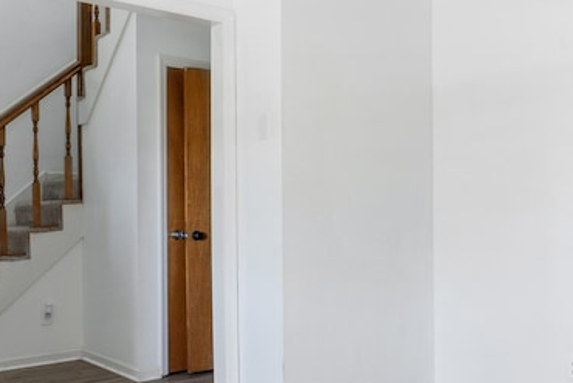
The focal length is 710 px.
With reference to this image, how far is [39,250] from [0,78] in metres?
1.48

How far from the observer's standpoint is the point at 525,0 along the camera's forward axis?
11.6ft

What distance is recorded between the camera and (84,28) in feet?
18.7

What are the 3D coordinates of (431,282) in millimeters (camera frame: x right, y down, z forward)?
(817, 514, 3962)

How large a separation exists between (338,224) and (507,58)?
1226 millimetres

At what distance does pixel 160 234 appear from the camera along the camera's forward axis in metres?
4.68

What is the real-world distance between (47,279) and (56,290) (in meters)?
0.10

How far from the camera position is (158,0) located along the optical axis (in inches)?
133

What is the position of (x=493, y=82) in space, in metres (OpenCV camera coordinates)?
(1.09, -0.57, 3.69)

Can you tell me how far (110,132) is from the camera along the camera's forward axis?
5.03 m

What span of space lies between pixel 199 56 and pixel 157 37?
315 mm

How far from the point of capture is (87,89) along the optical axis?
5511 millimetres

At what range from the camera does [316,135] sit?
3471 millimetres

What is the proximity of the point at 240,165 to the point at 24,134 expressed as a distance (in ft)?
9.15

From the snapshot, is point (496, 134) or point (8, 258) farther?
point (8, 258)

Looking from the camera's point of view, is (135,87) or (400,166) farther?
(135,87)

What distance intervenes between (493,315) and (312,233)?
1.08 m

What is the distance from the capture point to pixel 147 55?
471 cm

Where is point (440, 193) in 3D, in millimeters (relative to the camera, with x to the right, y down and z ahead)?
(866, 8, 3948)

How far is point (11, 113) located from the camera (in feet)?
17.0

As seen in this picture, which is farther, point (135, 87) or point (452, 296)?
point (135, 87)
